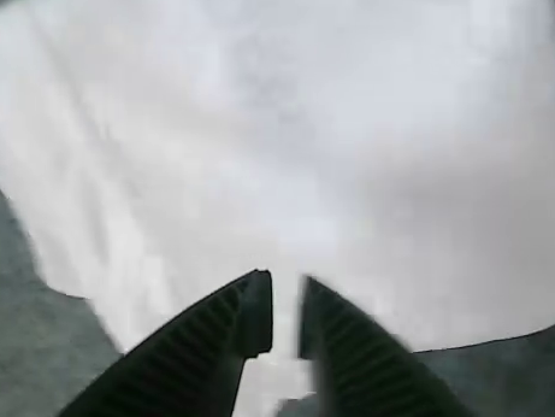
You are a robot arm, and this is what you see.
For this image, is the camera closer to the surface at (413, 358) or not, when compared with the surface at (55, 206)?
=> yes
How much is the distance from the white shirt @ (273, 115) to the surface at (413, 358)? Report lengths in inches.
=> Roughly 3.9 inches.
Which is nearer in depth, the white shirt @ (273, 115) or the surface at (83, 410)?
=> The nearer one is the surface at (83, 410).
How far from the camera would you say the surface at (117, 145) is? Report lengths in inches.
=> 7.1 inches or so.
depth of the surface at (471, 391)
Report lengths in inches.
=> That's 8.3 inches.
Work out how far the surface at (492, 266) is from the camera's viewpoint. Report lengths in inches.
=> The depth is 7.6 inches.
